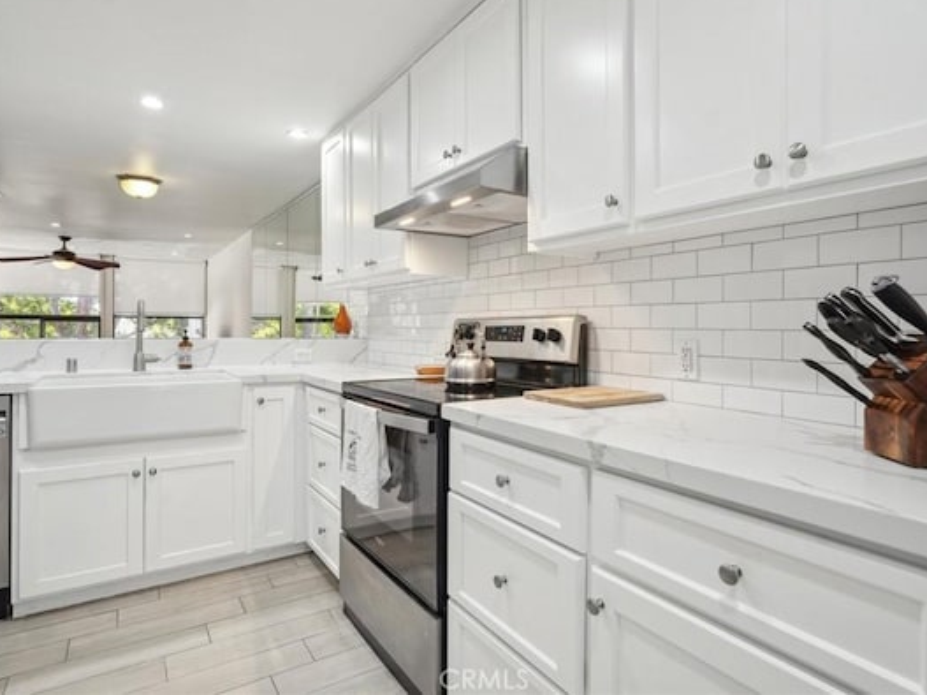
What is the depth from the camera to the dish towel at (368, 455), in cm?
189.5
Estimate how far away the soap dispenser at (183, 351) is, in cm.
297.7
